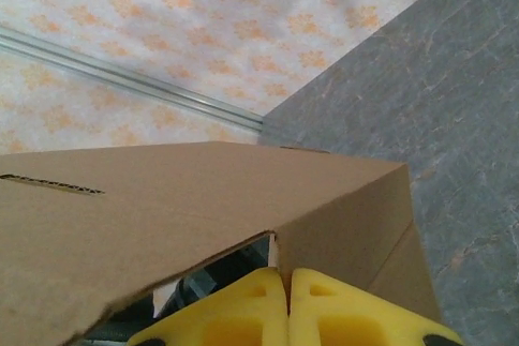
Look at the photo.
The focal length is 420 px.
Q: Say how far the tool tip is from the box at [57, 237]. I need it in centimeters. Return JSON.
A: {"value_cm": 4.9}
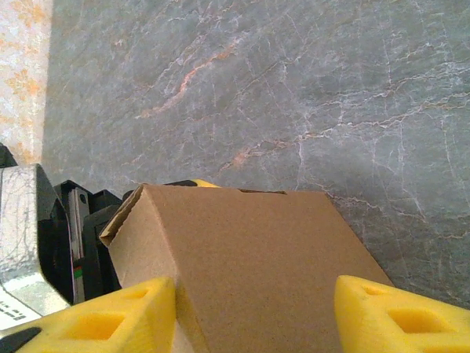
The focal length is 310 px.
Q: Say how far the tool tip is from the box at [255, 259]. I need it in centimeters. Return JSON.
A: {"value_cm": 2.2}
